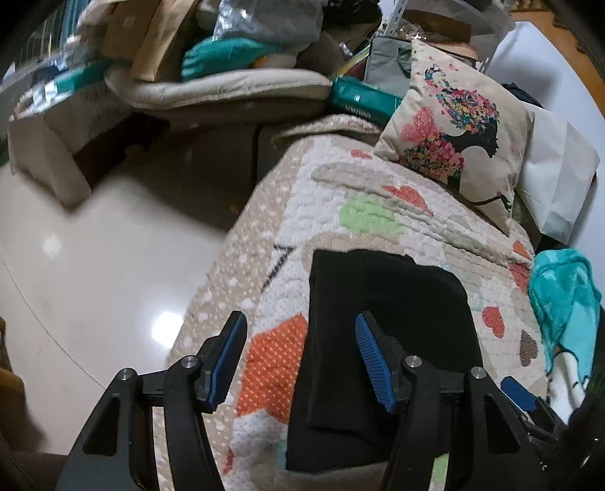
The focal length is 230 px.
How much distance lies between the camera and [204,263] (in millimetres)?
597

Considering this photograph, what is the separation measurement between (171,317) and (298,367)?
447 millimetres

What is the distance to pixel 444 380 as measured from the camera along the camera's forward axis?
2.56 inches

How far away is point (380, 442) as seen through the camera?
105 millimetres

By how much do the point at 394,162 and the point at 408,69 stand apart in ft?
1.481

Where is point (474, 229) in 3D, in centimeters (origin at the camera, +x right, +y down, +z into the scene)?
(34.2, -5.0, 36.5)

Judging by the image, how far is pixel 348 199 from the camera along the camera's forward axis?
0.318 metres

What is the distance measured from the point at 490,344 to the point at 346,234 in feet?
0.878

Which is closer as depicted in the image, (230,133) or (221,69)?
(221,69)

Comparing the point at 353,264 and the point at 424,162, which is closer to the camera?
the point at 353,264

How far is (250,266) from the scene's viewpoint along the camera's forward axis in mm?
244

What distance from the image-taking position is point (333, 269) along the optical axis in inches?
6.38

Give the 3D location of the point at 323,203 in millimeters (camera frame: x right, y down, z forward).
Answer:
(29, -67, 304)

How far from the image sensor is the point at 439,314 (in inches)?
6.17

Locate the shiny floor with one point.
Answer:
[94,264]

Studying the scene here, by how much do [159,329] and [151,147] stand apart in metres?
0.865

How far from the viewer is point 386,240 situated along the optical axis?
0.284 meters

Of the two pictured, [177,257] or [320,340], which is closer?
[320,340]
